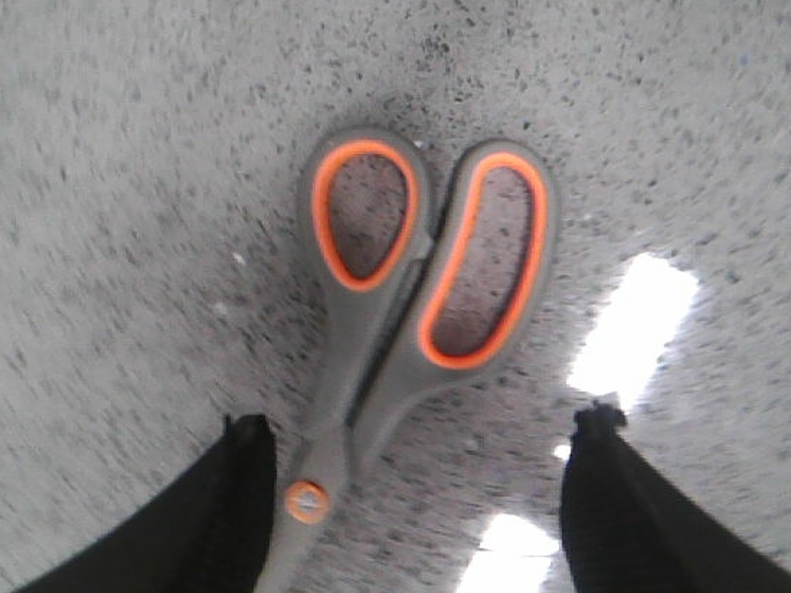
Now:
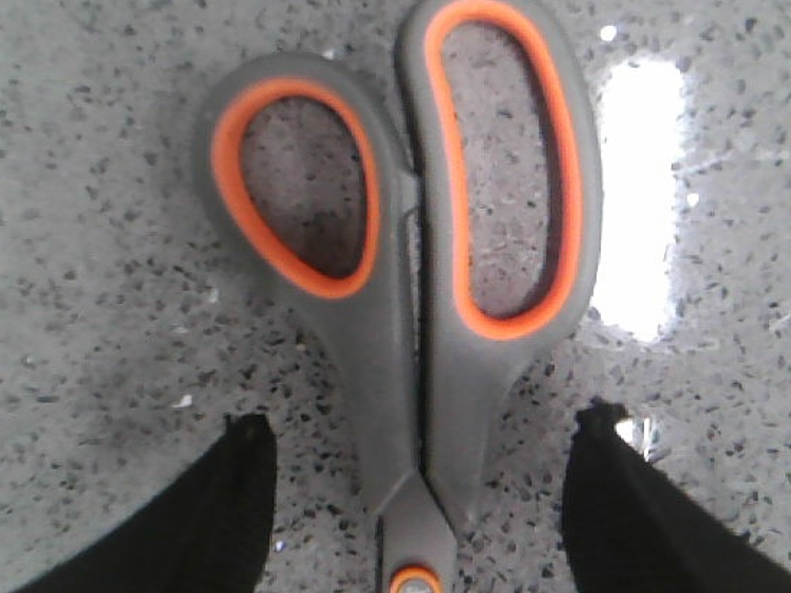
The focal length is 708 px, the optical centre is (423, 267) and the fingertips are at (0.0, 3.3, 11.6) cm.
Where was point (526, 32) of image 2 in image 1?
[539, 191]
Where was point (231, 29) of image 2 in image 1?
[368, 99]
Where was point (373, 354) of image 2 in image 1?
[353, 336]
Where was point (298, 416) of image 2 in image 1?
[285, 354]
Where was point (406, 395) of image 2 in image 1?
[361, 372]
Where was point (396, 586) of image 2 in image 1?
[296, 492]
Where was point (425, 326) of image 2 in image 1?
[393, 336]
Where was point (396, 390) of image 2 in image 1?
[356, 366]
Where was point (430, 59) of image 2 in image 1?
[475, 177]
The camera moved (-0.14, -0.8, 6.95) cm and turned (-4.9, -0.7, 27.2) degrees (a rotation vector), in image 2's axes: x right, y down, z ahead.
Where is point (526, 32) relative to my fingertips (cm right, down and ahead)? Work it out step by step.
Same point in image 1: (539, 191)
Lens distortion: small
Without the rotation = (539, 191) rotated by (4.9, 0.7, -27.2) degrees = (487, 83)
Disparity in y = 83 - 32 = 51 px
Pixels from centre = 83 - 267 = -184 px
Depth = (focal length · move down - pixels from centre · move ahead) / disparity = (708 · (-0.8) - (-184) · 6.95) / 51 = (-566.4 - (-1278.8)) / 51 = 712.4 / 51 = 14.0 cm
Right of the camera = (x - centre x) · depth / focal length = (526 - 423) · 14.0 / 708 = 2.0 cm
Down from the camera = (y - centre y) · depth / focal length = (32 - 267) · 14.0 / 708 = -4.6 cm
From the fingertips = (right, down, depth) - fingertips = (2.0, -4.6, 14.0) - (0.0, 3.3, 11.6) = (2.0, -7.9, 2.4) cm
Is that point where the fingertips would close? no
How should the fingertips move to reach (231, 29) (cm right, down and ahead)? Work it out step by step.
Same point in image 1: (368, 99)
Lens distortion: small
Without the rotation = (368, 99) rotated by (4.9, 0.7, -27.2) degrees = (289, 79)
Disparity in x = 289 - 231 = 58 px
Pixels from centre = 289 - 423 = -134 px
Depth = (focal length · move right - pixels from centre · move ahead) / disparity = (708 · (-0.14) - (-134) · 6.95) / 58 = (-99.12 - (-931.3)) / 58 = 832.18 / 58 = 14.3 cm
Right of the camera = (x - centre x) · depth / focal length = (231 - 423) · 14.3 / 708 = -3.9 cm
Down from the camera = (y - centre y) · depth / focal length = (29 - 267) · 14.3 / 708 = -4.8 cm
From the fingertips = (right, down, depth) - fingertips = (-3.9, -4.8, 14.3) - (0.0, 3.3, 11.6) = (-3.9, -8.1, 2.7) cm
Is that point where the fingertips would close? no
